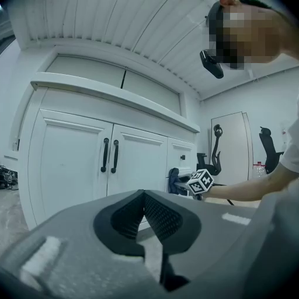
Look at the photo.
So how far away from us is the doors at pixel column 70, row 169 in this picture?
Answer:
Roughly 0.7ft.
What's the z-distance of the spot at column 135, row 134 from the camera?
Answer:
Approximately 1.2ft.
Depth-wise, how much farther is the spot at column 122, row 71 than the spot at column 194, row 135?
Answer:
I'd say 2.8ft.
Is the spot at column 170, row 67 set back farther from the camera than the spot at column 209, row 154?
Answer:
nope
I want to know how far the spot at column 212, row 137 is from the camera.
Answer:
About 6.8ft from the camera.
